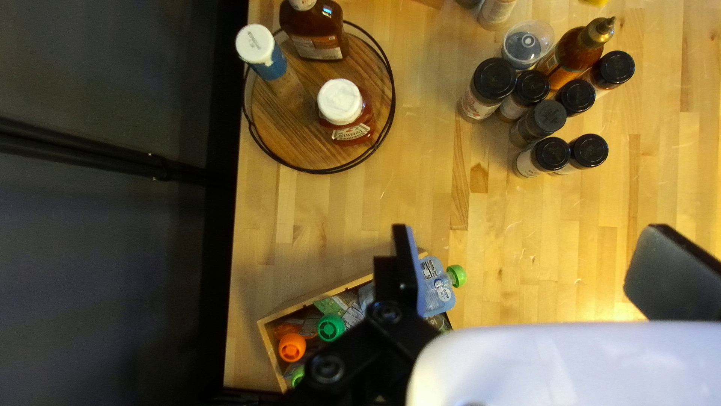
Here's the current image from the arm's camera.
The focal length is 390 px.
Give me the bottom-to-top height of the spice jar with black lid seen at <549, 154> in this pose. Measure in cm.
Its top is 11.0 cm up.
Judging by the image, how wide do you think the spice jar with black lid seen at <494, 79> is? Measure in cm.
4.7 cm
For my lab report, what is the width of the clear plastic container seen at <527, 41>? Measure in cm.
That'd be about 6.9 cm.
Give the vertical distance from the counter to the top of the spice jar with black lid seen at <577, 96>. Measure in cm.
Its top is 10.9 cm up.
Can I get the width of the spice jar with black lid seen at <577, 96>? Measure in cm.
Somewhere near 4.4 cm.
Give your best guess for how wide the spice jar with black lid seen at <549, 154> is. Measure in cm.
Somewhere near 4.2 cm.
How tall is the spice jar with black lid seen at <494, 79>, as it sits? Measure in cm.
Its top is 12.8 cm up.
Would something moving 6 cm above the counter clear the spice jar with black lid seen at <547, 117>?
no
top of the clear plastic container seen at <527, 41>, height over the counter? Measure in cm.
Its top is 13.6 cm up.
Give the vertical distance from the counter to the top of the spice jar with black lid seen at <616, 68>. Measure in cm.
Its top is 10.9 cm up.
